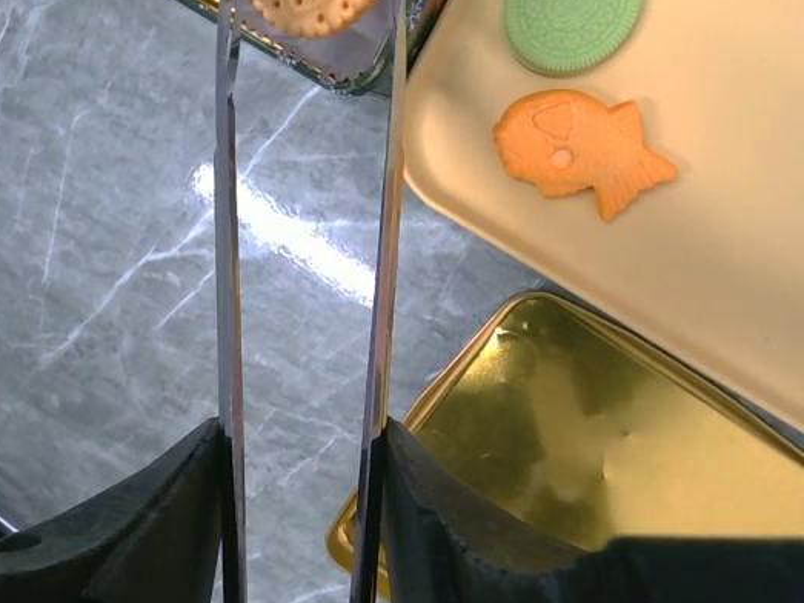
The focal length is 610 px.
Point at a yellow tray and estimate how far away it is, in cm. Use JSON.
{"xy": [594, 437], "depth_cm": 26.3}
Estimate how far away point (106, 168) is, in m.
0.296
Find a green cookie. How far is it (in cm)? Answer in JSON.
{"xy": [560, 31], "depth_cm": 21.0}
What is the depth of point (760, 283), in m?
0.223
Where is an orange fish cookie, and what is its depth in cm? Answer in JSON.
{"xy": [560, 139], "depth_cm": 21.4}
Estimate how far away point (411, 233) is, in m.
0.260
